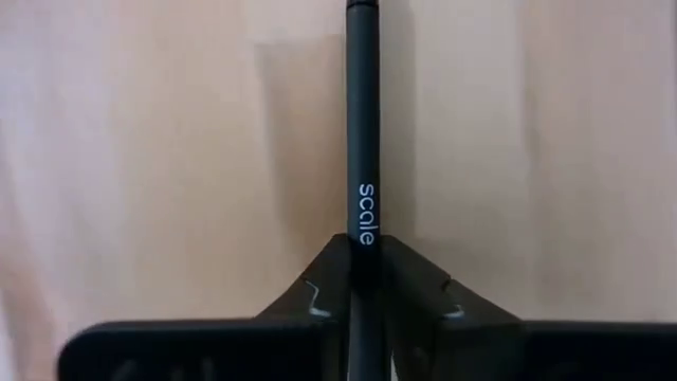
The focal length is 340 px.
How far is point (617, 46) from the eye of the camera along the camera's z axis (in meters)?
0.11

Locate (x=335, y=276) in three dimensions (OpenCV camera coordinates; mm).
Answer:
(-1, 19, 76)

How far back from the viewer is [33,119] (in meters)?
0.11

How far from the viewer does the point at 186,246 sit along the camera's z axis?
11.5 centimetres

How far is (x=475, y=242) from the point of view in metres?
0.11

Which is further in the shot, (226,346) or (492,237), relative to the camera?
(492,237)

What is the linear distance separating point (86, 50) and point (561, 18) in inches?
6.01

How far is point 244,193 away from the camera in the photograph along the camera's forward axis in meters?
0.11

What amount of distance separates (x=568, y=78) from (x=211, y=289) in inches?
5.36

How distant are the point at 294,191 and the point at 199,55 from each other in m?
0.05

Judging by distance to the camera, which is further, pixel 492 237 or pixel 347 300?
pixel 492 237

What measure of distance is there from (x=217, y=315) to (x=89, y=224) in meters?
0.05

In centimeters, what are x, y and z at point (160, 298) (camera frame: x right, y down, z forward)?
(-6.2, 3.6, 11.6)

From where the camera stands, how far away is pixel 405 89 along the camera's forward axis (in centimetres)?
11.0

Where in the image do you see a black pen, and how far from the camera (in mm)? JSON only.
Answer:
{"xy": [363, 126], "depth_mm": 96}

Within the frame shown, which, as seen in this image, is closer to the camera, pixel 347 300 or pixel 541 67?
pixel 347 300

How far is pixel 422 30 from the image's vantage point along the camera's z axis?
10.8cm

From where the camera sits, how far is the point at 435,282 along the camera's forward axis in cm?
7.3
